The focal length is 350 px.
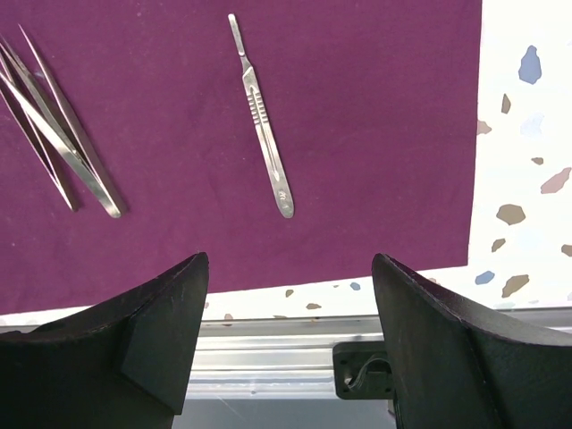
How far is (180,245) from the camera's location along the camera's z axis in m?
0.28

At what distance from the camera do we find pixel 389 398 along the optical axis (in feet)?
1.12

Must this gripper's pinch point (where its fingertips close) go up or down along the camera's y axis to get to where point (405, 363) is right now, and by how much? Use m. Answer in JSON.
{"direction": "down", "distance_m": 0.026}

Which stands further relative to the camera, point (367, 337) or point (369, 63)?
point (367, 337)

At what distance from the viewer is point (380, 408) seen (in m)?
0.36

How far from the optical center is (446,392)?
7.8 centimetres

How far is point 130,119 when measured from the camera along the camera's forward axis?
0.24 m

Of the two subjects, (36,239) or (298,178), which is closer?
(298,178)

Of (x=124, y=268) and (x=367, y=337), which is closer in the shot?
(x=124, y=268)

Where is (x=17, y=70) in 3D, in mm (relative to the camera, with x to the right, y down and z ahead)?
(-179, -97, 225)

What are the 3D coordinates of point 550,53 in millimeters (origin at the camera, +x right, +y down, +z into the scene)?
(150, -97, 202)

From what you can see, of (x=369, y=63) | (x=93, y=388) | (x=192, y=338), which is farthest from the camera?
(x=369, y=63)

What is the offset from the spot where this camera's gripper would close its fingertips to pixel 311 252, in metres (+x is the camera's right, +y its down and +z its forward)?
(0.016, 0.008, 0.129)

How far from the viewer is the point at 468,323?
76mm

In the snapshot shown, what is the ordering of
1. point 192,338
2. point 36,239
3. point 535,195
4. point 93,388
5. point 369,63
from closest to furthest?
point 93,388 → point 192,338 → point 369,63 → point 535,195 → point 36,239

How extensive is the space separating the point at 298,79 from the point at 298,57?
13 mm

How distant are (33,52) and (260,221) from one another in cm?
18.2

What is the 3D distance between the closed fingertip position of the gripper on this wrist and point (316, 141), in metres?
0.11

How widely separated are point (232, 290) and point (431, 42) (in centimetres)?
23.4

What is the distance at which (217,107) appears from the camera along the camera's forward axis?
9.00 inches

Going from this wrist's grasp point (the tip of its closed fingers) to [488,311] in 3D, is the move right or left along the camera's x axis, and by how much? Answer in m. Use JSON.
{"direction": "right", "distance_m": 0.050}

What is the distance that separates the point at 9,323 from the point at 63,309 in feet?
0.23

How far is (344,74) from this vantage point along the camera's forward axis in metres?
0.21

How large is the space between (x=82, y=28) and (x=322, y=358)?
320 millimetres

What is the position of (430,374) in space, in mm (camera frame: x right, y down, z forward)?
(34, 39, 87)

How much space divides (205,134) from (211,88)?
0.03 m

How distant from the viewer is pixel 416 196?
249 mm
